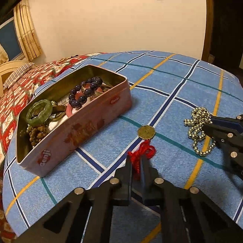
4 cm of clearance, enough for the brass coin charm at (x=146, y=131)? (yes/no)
Yes

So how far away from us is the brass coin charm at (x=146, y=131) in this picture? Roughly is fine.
15 cm

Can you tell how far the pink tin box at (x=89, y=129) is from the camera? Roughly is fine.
14 cm

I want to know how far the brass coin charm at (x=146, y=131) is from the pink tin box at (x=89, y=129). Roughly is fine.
7 cm

